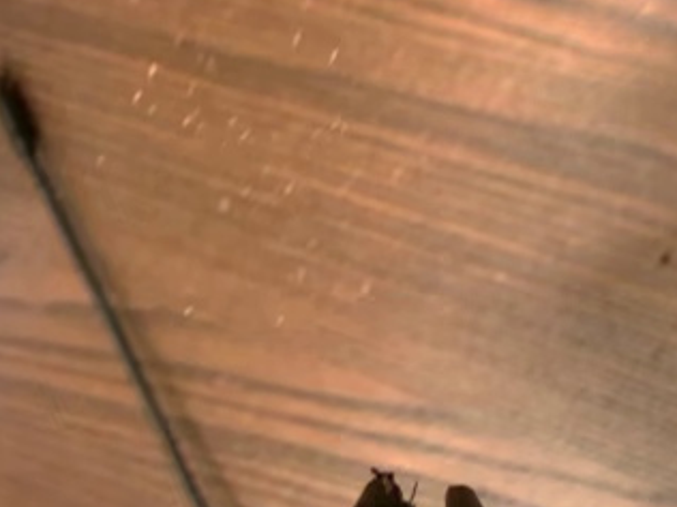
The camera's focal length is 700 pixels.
estimated depth of the point at (x=208, y=443) = 10.2 inches
viewer distance to the point at (x=474, y=377) = 8.1 inches
the point at (x=191, y=409) camera range = 10.2 inches
sensor-to-point at (x=444, y=165) distance = 7.7 inches
camera-to-point at (x=56, y=31) distance = 9.8 inches
the point at (x=266, y=60) depth (from camera) = 8.4 inches
spatial distance the point at (x=191, y=409) to the point at (x=208, y=443) = 0.5 inches
the point at (x=675, y=236) depth value = 6.7 inches
